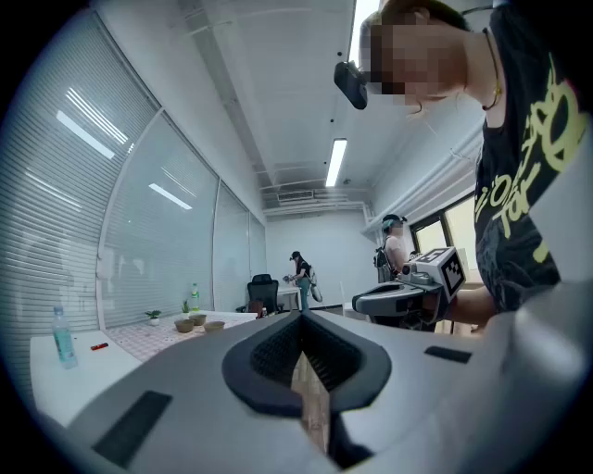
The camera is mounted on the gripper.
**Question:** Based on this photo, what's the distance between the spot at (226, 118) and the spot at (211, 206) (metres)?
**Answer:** 1.59 metres.

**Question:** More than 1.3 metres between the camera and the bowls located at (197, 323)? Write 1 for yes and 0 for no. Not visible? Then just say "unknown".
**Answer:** 0.

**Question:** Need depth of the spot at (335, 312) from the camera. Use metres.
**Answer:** 3.15 metres.

